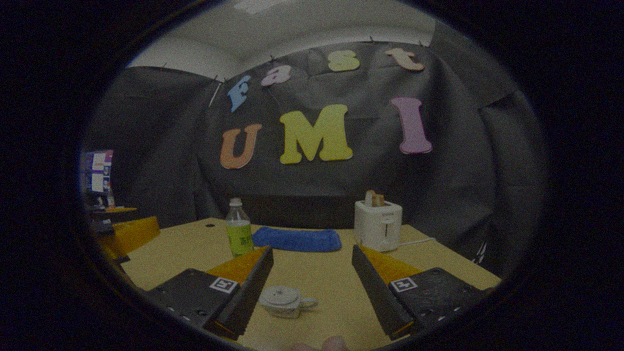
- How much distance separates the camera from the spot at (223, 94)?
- around 102.4 cm
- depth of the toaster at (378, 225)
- around 40.7 cm
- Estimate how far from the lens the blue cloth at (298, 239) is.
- around 54.1 cm
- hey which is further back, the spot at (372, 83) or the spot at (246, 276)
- the spot at (372, 83)
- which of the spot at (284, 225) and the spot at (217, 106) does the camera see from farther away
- the spot at (217, 106)
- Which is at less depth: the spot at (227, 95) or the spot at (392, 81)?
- the spot at (392, 81)
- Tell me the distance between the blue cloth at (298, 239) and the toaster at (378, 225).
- around 29.7 cm
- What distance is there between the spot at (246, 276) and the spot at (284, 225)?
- around 70.3 cm
